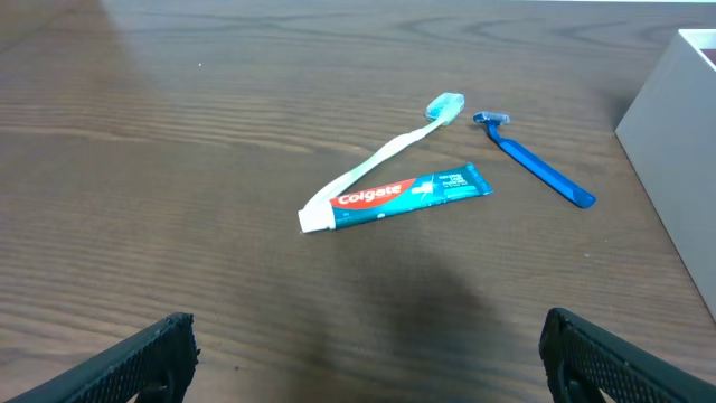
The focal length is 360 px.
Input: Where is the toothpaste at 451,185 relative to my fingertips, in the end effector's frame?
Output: Right 6.9 centimeters / down 3.8 centimeters / forward 18.2 centimeters
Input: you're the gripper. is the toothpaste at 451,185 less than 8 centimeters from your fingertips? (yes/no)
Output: No
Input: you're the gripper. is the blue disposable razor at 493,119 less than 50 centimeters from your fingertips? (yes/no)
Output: Yes
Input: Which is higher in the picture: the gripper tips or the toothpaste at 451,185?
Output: The toothpaste at 451,185
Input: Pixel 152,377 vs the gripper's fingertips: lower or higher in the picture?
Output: Lower
